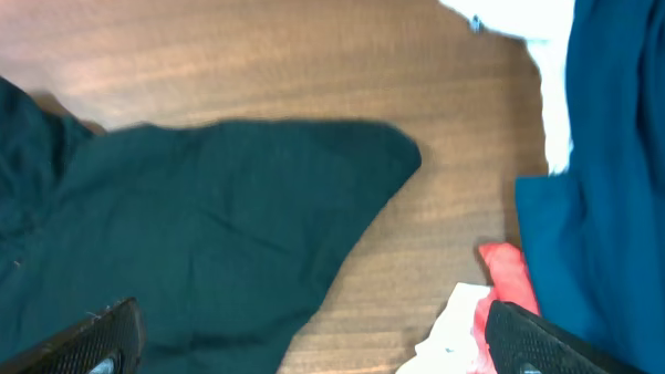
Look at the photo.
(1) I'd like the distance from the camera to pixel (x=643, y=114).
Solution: 308 mm.
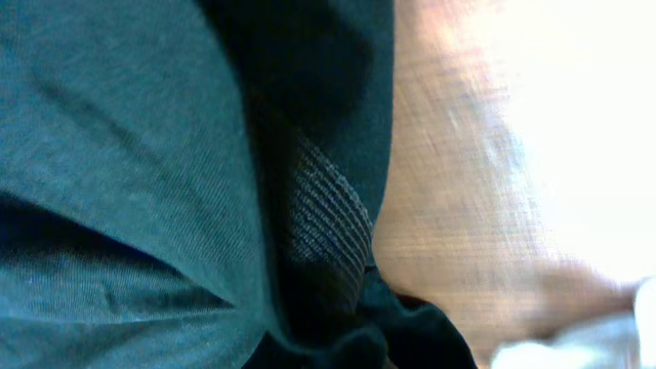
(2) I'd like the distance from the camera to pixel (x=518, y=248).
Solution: 77 mm.
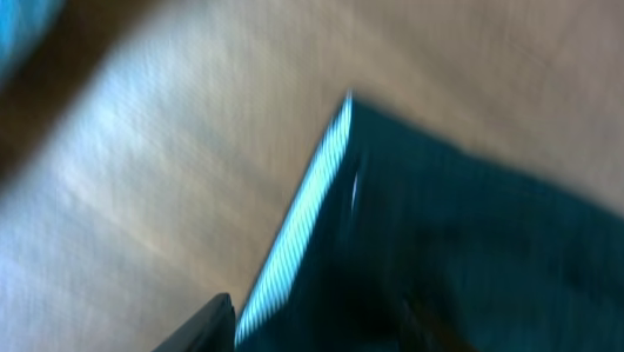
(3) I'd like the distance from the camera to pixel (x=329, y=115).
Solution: 172 mm.
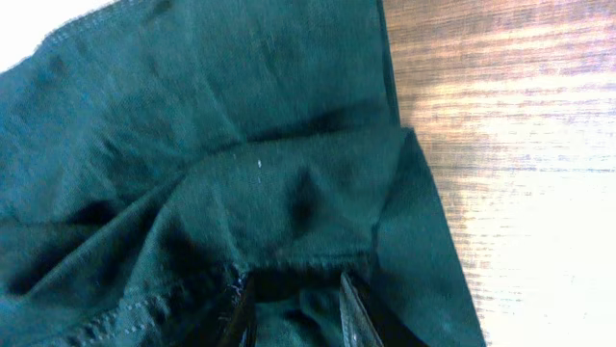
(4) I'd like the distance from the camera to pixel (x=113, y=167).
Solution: 129 mm.
